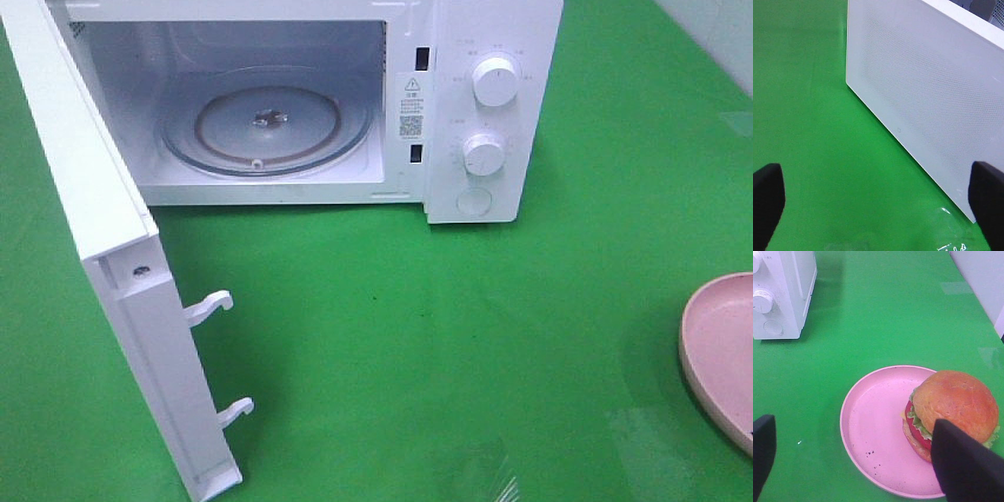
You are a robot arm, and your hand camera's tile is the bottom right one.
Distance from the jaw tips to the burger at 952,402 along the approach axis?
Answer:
17.6 cm more.
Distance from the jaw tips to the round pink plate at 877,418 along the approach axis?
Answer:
25.0 cm more.
